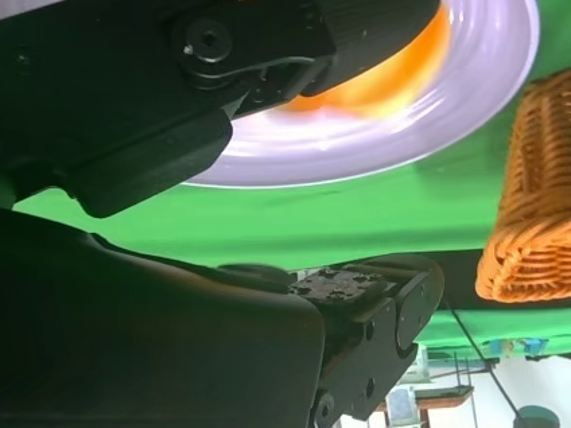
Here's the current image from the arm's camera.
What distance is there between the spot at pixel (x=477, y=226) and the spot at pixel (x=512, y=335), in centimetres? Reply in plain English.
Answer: As the crow flies, the spot at pixel (x=477, y=226) to the spot at pixel (x=512, y=335) is 39.1 centimetres.
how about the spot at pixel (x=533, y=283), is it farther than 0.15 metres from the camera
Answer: yes
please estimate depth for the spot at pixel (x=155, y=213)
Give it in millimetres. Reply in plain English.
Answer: From the viewpoint of this photo, the spot at pixel (x=155, y=213) is 377 millimetres away.
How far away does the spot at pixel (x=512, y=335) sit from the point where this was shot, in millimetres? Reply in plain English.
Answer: The camera sees the spot at pixel (x=512, y=335) at a depth of 769 millimetres.
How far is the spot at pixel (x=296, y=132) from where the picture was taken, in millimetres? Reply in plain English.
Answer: Relative to the camera, the spot at pixel (x=296, y=132) sits at a depth of 256 millimetres.
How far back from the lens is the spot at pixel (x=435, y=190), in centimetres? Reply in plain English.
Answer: The depth of the spot at pixel (x=435, y=190) is 36.4 centimetres.
